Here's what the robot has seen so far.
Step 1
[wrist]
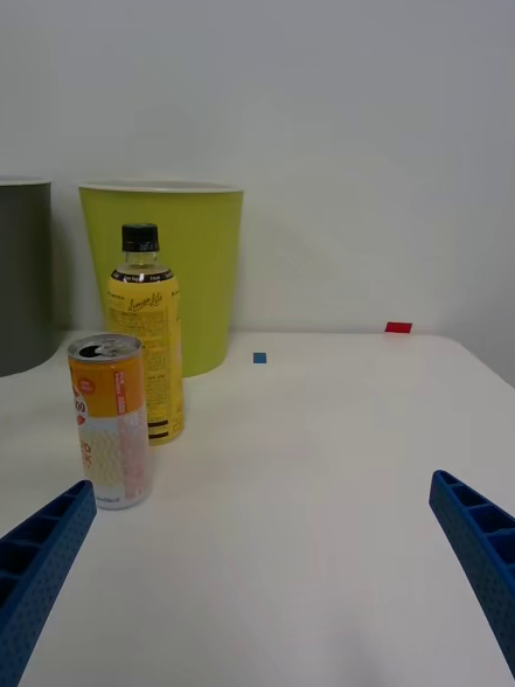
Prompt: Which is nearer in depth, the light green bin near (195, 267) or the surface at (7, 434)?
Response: The surface at (7, 434)

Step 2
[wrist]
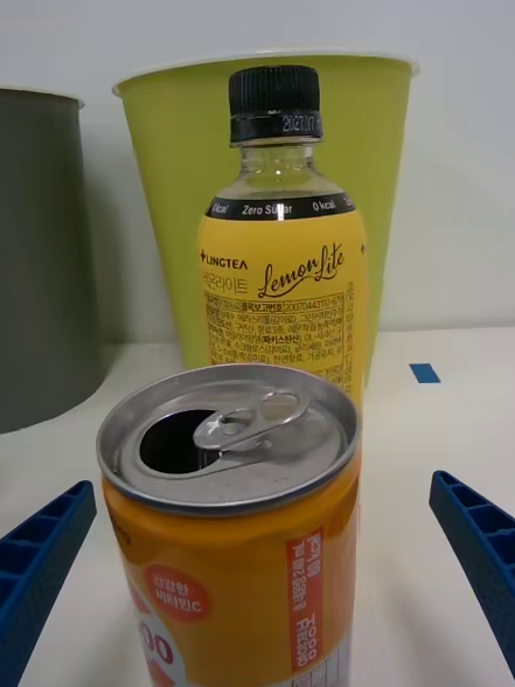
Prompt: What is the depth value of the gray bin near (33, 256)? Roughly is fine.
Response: 31 cm

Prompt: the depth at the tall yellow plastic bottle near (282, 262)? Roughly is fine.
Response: 14 cm

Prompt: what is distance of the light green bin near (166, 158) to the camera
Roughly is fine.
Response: 28 cm

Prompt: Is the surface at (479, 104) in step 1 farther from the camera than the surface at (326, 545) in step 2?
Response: Yes

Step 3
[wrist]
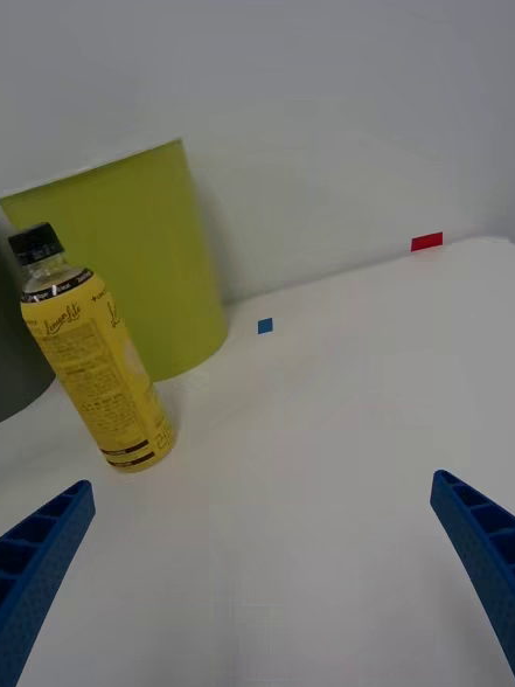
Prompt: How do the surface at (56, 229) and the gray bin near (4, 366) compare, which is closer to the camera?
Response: The surface at (56, 229)

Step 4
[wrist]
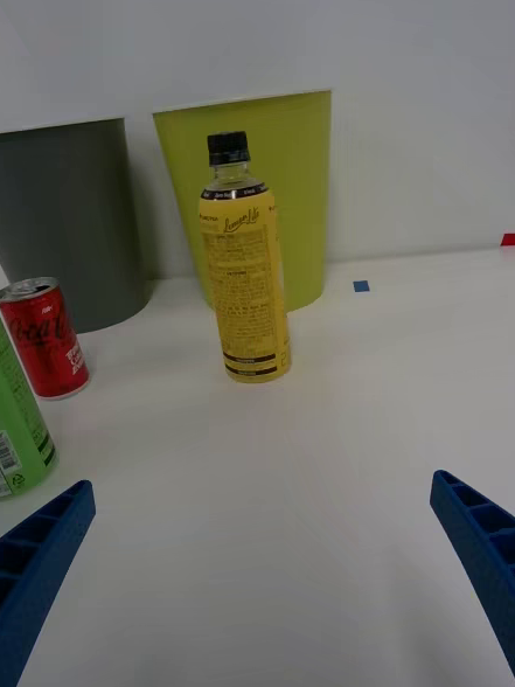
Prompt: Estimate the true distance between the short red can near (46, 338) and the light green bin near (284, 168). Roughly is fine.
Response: 28 cm

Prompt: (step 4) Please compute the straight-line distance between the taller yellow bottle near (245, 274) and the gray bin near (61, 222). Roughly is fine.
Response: 25 cm

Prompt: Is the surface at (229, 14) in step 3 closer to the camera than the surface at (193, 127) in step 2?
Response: No

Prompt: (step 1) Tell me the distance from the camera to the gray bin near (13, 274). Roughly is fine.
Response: 53 cm

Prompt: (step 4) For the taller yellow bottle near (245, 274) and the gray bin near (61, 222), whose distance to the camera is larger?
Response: The gray bin

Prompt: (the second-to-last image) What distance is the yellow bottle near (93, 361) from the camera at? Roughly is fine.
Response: 34 cm

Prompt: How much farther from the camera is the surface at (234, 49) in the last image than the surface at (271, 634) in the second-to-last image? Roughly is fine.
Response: 32 cm

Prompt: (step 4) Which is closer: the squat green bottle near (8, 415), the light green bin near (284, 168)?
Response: The squat green bottle

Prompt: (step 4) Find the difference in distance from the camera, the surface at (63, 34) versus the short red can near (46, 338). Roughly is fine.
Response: 16 cm

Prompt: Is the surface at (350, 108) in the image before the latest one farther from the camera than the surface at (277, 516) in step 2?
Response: Yes

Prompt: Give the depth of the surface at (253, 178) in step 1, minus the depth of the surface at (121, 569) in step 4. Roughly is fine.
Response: 40 cm

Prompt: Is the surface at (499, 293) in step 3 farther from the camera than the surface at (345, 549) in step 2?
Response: Yes

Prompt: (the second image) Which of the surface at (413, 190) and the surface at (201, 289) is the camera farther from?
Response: The surface at (413, 190)

